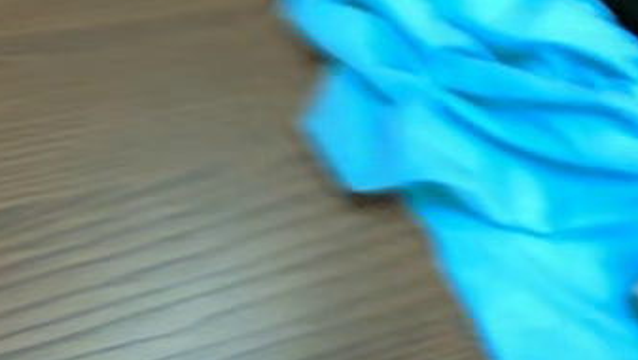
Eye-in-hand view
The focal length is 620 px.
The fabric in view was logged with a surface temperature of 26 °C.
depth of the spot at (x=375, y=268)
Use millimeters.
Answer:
The depth is 287 millimetres.
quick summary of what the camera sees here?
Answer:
A crumpled bright blue cloth lies on a brown wood-grain surface, with a bit of something dark at the top right corner.
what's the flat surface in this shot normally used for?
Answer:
Putting things on
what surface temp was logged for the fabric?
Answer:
The fabric's logged surface temperature was 26 °C.
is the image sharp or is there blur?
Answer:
It's blurry, with soft edges throughout.
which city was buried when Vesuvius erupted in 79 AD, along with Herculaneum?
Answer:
Pompeii was buried in that eruption.
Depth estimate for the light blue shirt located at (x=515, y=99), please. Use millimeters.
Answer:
The camera is 296 millimetres from the light blue shirt located at (x=515, y=99).
